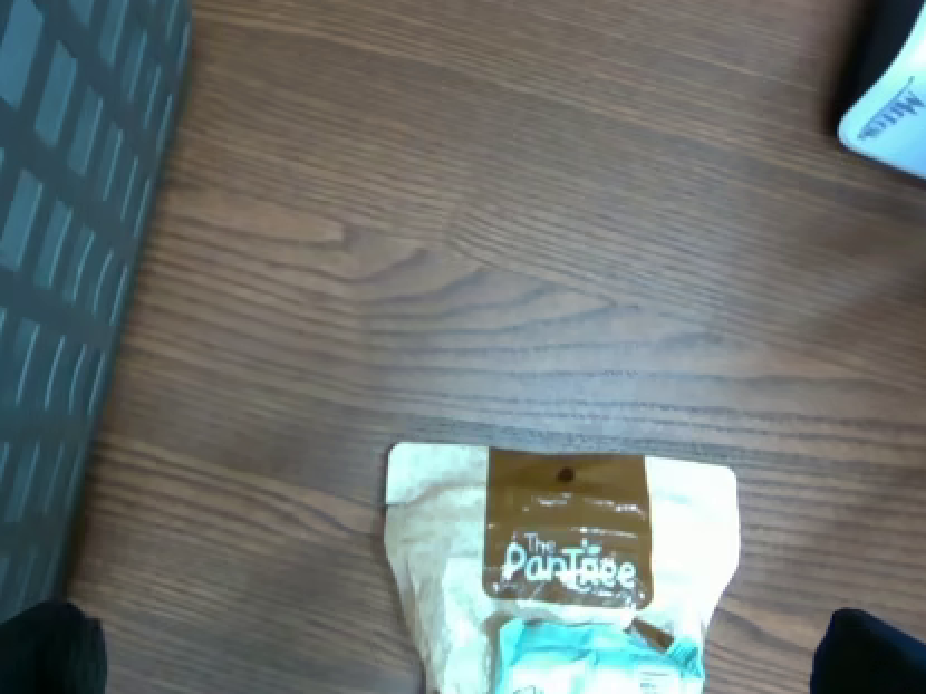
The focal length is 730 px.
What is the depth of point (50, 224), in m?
0.211
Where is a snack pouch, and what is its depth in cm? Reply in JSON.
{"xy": [563, 554], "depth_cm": 29.6}
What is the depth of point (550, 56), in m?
0.358
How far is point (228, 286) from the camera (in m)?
0.337
